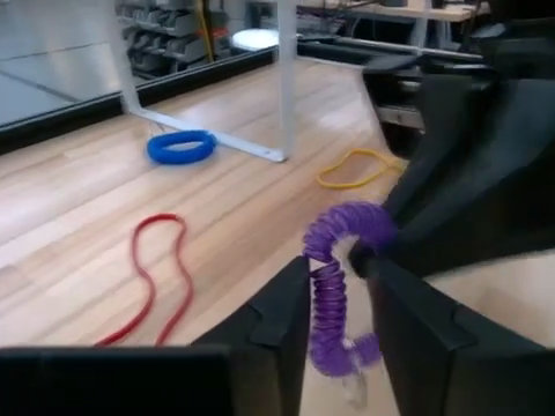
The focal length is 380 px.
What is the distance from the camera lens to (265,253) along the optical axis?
0.730ft

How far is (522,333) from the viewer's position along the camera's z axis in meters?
0.167

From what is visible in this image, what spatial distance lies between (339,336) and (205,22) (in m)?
2.917

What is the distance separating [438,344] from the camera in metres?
0.060

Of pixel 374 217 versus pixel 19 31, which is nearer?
pixel 374 217

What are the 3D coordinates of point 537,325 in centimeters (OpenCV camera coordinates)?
(12.6, 5.7, 17.0)

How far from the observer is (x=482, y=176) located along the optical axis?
0.106m

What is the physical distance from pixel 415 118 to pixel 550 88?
87 mm

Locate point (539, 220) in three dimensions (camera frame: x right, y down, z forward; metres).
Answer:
(0.082, 0.004, 0.110)

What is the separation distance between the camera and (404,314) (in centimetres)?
7.5

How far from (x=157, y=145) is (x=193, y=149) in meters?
0.036

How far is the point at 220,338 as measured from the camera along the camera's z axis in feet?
0.208

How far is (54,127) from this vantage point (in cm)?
37.3

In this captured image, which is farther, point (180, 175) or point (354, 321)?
point (180, 175)

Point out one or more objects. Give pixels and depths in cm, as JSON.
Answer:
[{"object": "coil", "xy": [328, 305], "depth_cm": 10.2}]

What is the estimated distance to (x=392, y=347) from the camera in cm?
8.4

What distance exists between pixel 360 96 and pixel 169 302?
0.356m

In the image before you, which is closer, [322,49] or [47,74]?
[322,49]
